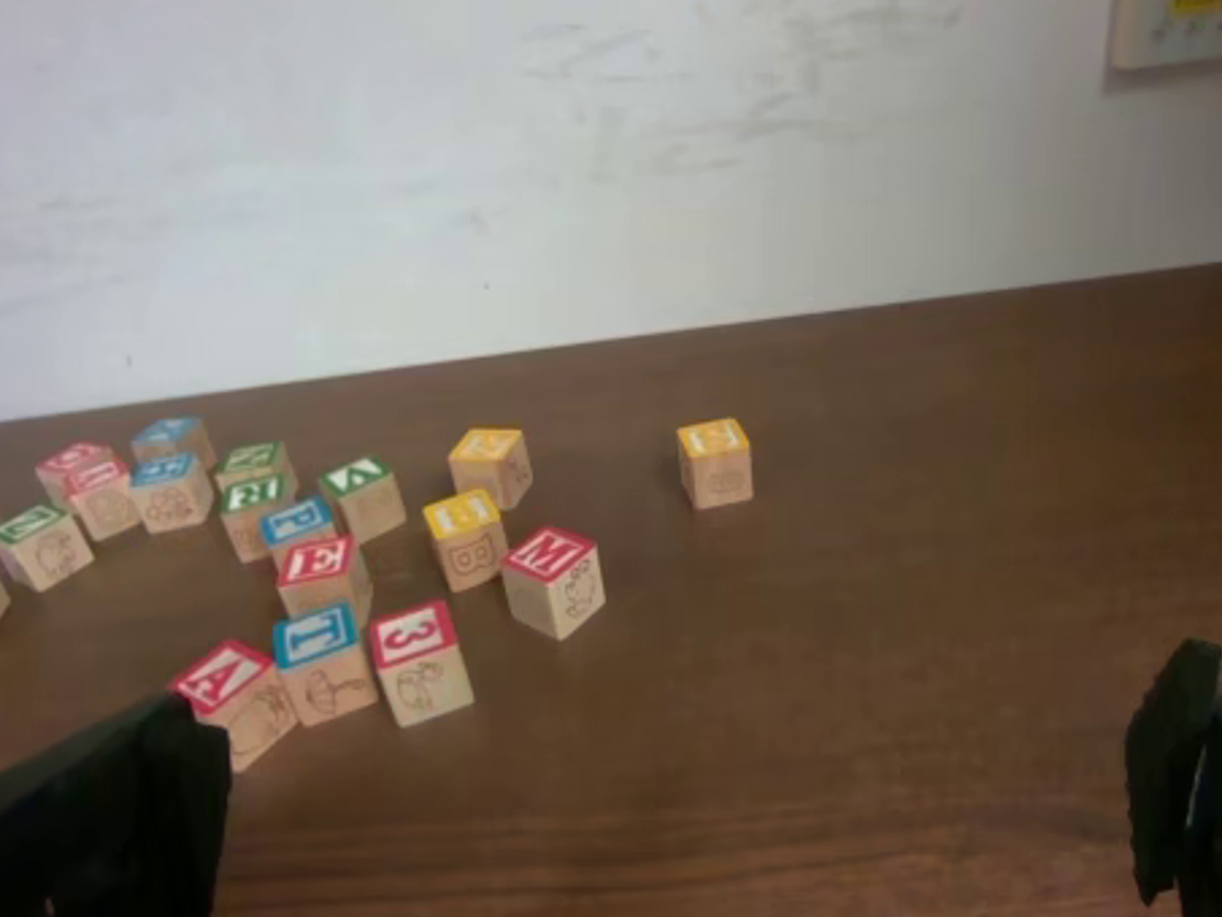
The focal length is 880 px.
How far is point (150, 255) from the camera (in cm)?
58.7
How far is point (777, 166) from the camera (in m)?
0.577
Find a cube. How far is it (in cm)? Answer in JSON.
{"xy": [325, 669], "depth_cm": 32.8}
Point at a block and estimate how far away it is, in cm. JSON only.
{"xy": [414, 647], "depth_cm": 32.7}
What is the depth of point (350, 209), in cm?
57.8
